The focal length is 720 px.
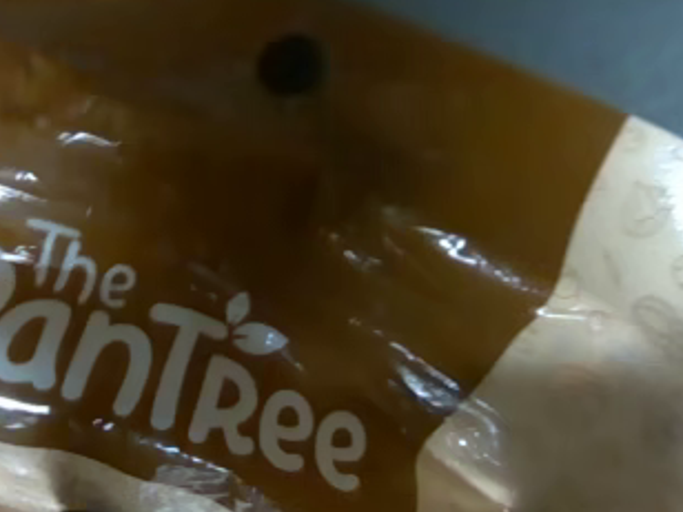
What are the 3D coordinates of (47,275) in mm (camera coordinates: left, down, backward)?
(35, 2, -84)

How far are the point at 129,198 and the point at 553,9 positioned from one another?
52 millimetres

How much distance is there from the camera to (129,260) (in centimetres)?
8.5

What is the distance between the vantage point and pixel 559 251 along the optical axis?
0.084m

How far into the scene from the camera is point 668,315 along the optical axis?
0.267 feet

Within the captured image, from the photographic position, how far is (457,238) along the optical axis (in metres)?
0.085

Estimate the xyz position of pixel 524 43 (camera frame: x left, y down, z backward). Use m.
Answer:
(-0.020, -0.023, -0.082)

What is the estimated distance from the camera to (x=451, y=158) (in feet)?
0.278

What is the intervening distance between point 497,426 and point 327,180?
35 mm

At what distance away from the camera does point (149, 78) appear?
0.087 m

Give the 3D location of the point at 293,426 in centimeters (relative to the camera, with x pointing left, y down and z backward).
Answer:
(0.6, 2.0, -8.3)

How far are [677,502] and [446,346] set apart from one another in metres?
0.031

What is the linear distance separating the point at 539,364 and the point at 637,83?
3.3 centimetres

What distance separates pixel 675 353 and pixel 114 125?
2.74 inches

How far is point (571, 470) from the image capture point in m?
0.083

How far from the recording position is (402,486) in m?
0.084

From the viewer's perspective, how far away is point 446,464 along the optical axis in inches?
3.34

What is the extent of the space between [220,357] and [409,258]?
25 mm
